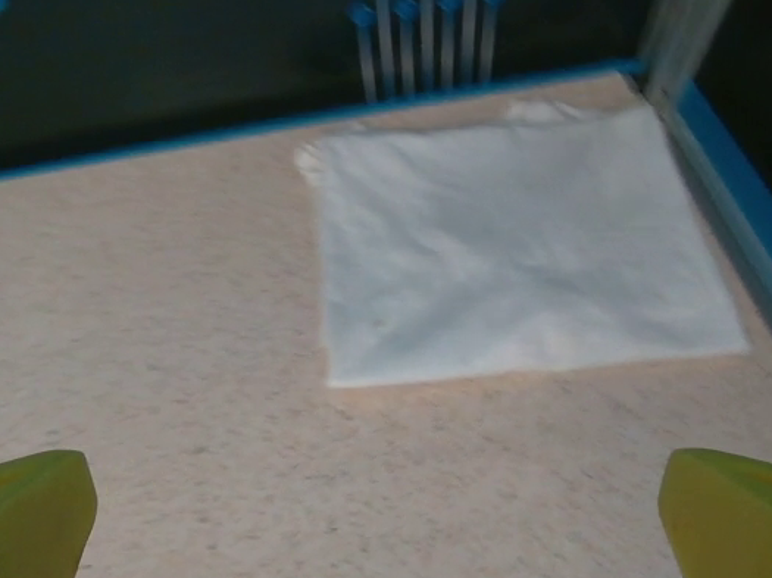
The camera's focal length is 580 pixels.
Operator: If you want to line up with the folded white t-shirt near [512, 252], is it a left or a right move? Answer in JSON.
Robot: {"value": "right"}
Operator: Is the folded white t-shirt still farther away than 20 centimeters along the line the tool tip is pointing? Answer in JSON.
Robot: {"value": true}
